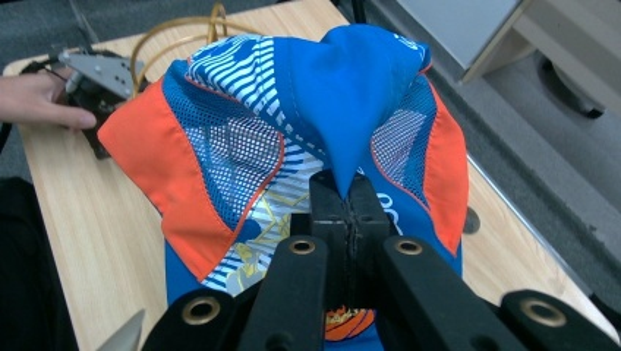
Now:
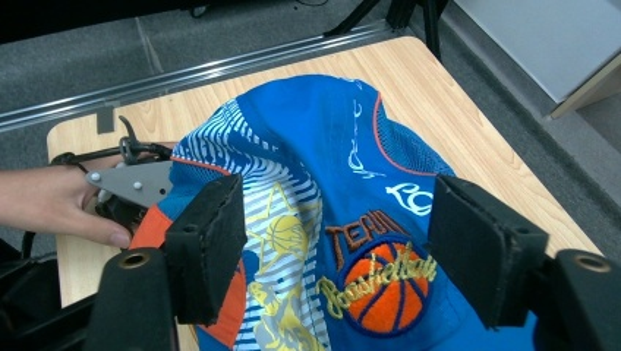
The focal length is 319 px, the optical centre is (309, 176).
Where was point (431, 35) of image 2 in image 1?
[358, 13]
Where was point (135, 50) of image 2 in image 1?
[71, 28]
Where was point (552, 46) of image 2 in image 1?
[457, 19]
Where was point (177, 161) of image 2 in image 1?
moved
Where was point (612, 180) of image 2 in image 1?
[509, 131]
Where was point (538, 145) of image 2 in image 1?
[452, 105]
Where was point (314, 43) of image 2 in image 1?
hidden
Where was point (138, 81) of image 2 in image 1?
hidden
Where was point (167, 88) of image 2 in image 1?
hidden
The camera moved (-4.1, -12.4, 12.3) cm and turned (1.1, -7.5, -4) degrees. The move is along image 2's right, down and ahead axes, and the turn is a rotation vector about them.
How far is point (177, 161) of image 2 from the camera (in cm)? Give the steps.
Match in image 1: it moved, so can't triangulate
Depth ≈ 16.9 cm
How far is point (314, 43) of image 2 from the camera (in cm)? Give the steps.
Match in image 1: hidden, so can't triangulate
Depth ≈ 140.3 cm
